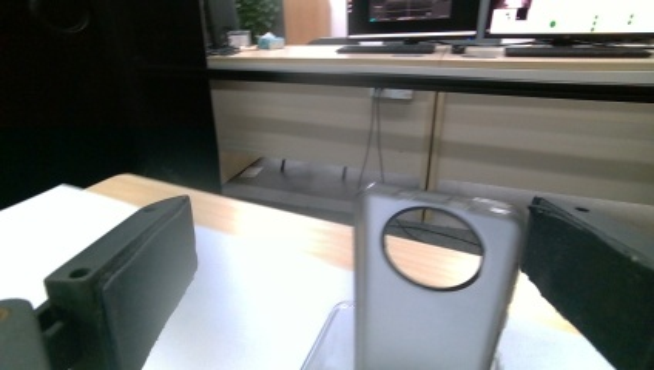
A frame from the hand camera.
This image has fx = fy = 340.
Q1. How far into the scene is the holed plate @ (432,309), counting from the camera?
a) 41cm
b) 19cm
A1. b)

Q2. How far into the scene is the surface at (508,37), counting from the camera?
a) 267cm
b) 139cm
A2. b)

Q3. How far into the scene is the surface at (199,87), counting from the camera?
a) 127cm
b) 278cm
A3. a)

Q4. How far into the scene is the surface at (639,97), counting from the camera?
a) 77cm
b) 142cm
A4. a)

